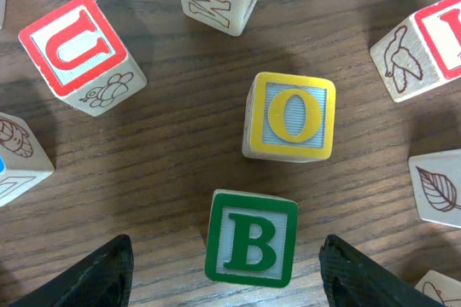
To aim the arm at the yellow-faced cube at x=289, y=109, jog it 2 cm to the right and 4 cm up.
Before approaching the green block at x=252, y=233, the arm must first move 1 cm to the right and 1 cm up.
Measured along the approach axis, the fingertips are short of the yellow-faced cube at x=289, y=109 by 3 cm.
